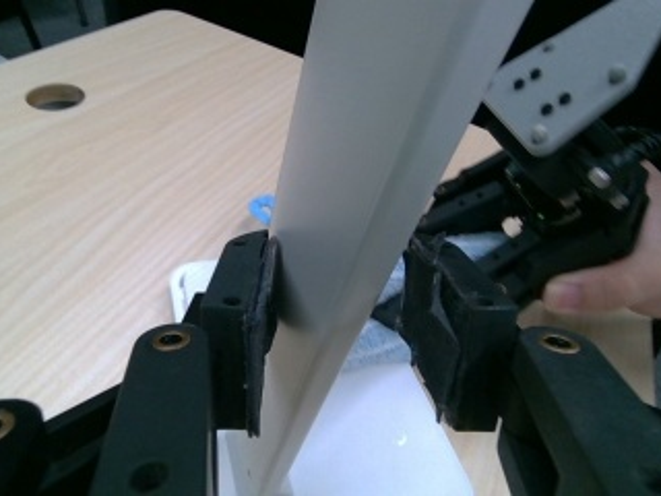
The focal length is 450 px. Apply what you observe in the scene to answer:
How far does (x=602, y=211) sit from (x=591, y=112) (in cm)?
4.9

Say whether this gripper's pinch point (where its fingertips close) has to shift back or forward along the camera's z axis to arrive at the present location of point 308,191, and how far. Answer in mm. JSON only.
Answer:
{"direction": "back", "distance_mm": 22}

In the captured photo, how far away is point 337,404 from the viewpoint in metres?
0.24

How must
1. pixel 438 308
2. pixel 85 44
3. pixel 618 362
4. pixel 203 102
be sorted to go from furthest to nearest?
pixel 85 44 > pixel 203 102 > pixel 618 362 > pixel 438 308

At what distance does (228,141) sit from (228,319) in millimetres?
339

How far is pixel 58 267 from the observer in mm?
266

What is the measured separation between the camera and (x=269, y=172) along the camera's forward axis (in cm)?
37.0

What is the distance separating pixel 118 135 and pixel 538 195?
0.32 metres

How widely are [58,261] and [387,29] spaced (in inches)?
10.77

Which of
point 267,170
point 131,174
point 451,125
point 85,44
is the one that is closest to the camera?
point 451,125

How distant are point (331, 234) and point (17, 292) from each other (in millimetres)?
249

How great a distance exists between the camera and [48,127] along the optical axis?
1.177 feet

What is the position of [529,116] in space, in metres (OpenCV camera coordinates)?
(0.075, -0.050, 0.174)

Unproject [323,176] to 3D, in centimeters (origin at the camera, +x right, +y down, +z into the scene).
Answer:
(-0.2, -1.4, 8.6)

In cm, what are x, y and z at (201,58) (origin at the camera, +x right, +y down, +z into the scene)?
(-14.4, -21.0, 48.8)

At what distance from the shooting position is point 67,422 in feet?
0.20

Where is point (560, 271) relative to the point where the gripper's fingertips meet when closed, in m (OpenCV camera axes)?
(0.100, 0.003, 0.092)

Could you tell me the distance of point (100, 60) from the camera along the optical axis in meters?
0.45

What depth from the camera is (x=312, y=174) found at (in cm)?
8.9

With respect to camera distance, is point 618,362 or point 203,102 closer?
point 618,362

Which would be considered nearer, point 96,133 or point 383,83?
point 383,83

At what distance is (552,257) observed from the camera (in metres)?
0.20

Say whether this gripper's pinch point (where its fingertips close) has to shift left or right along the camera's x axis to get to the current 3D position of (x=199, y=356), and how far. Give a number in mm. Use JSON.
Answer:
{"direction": "left", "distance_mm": 22}

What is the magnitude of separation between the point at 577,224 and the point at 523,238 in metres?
0.02

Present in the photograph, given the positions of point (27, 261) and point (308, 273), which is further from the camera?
point (27, 261)

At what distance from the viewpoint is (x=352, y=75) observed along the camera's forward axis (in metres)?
0.07

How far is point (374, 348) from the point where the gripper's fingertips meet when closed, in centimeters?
13.9
